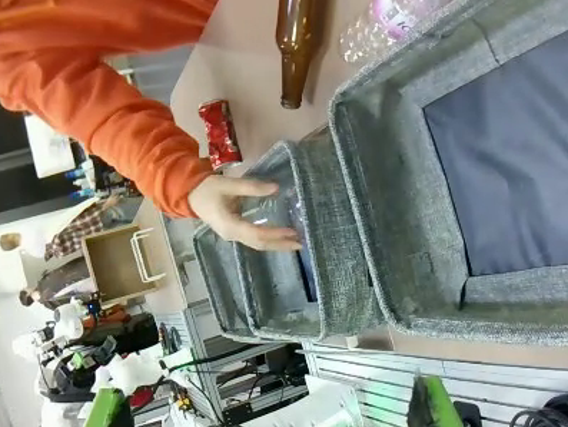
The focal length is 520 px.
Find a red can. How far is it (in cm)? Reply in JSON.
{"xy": [219, 131], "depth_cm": 89.6}
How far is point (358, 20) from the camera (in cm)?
49.3
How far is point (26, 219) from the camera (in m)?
5.393
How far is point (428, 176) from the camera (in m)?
0.462
